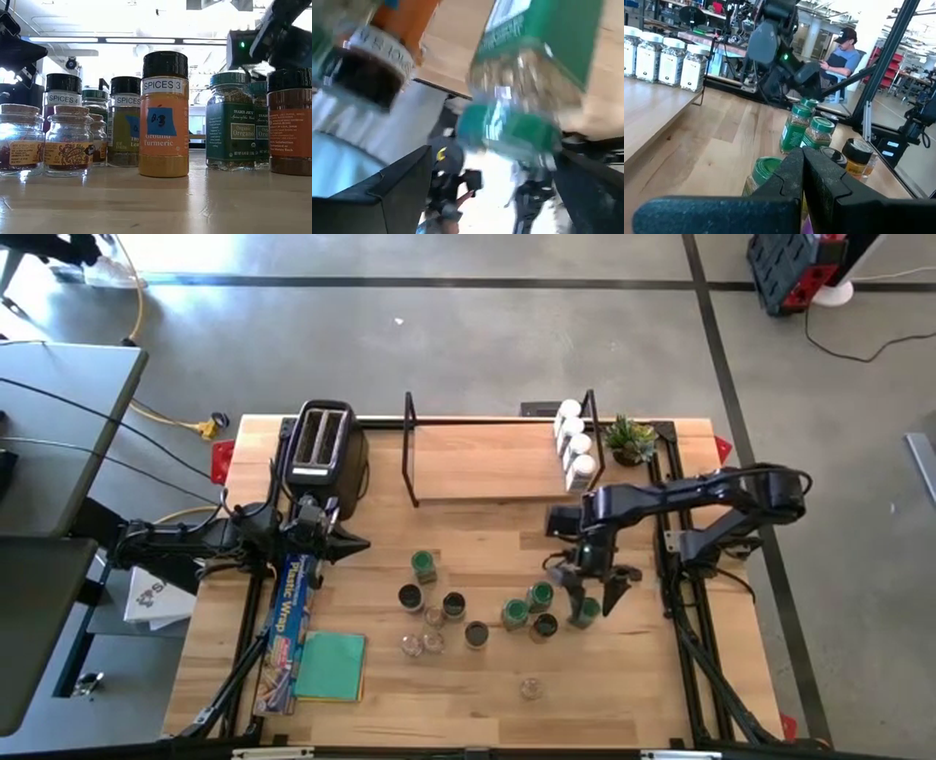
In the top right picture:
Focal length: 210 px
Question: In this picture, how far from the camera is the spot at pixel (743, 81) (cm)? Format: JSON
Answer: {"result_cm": 81.4}

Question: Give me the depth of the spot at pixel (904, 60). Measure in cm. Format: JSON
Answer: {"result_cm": 440.1}

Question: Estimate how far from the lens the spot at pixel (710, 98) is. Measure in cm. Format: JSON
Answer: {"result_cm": 64.3}

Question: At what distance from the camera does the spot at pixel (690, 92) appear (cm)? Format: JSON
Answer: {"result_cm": 51.2}

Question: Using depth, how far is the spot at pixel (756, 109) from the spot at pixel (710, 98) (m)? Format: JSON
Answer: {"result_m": 0.144}

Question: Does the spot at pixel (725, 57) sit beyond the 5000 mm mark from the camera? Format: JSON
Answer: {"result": false}

